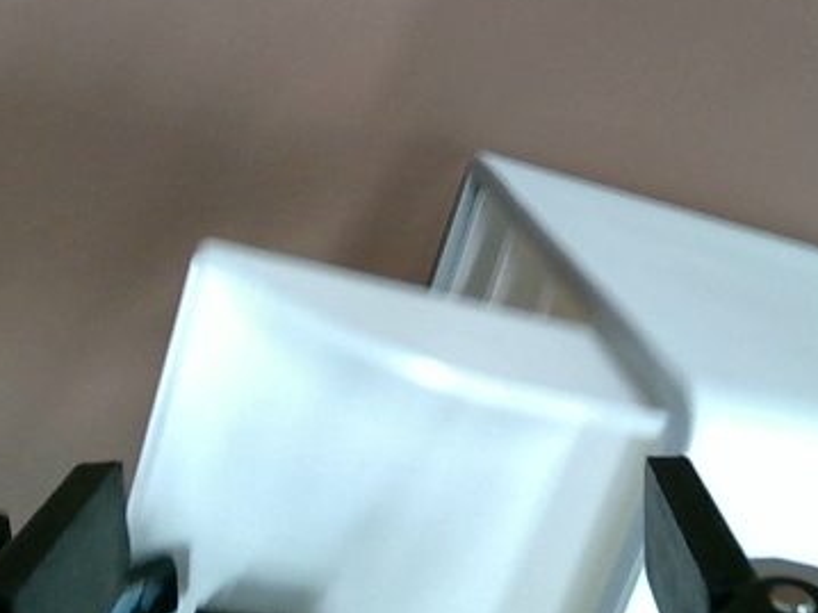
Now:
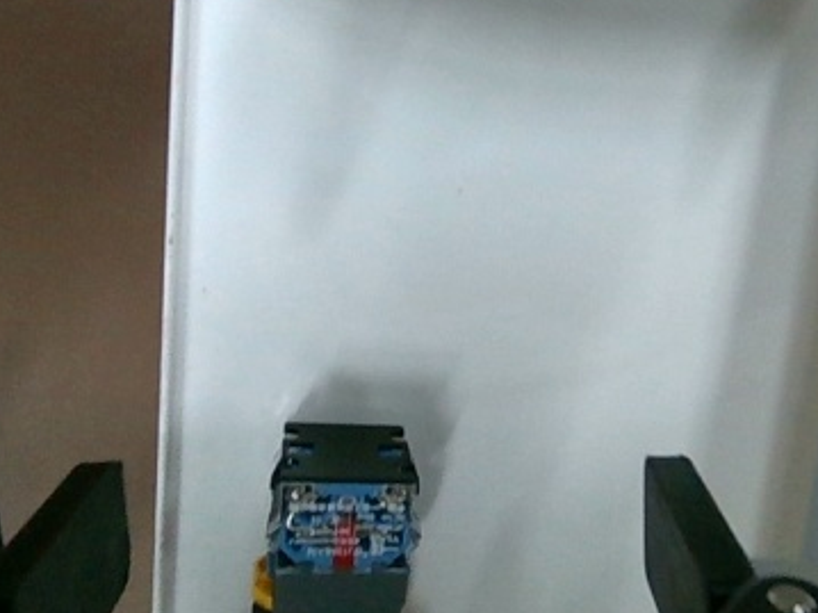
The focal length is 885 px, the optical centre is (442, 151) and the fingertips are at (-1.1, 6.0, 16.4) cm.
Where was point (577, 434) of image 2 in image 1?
out of view
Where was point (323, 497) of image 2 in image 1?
out of view
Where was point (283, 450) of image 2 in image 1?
out of view
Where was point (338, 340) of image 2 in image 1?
[250, 554]
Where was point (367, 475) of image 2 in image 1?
out of view
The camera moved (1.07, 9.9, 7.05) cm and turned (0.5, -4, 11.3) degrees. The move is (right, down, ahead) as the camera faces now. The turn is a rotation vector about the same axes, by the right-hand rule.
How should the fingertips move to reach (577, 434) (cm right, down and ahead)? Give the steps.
Same point in image 1: out of view, so can't triangulate
Estimated depth ~ 24.6 cm
Right of the camera = (x - centre x) * depth / focal length = (577 - 442) * 24.6 / 885 = 3.8 cm
Down from the camera = (y - centre y) * depth / focal length = (434 - 151) * 24.6 / 885 = 7.9 cm
From the fingertips = (right, down, depth) - fingertips = (3.8, 7.9, 24.6) - (-1.1, 6.0, 16.4) = (4.9, 1.9, 8.2) cm
Is that point where the fingertips would close? no
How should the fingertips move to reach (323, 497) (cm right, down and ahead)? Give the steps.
Same point in image 1: out of view, so can't triangulate
Estimated depth ~ 21.0 cm
Right of the camera = (x - centre x) * depth / focal length = (323 - 442) * 21.0 / 885 = -2.8 cm
Down from the camera = (y - centre y) * depth / focal length = (497 - 151) * 21.0 / 885 = 8.2 cm
From the fingertips = (right, down, depth) - fingertips = (-2.8, 8.2, 21.0) - (-1.1, 6.0, 16.4) = (-1.7, 2.2, 4.6) cm
Is that point where the fingertips would close? no
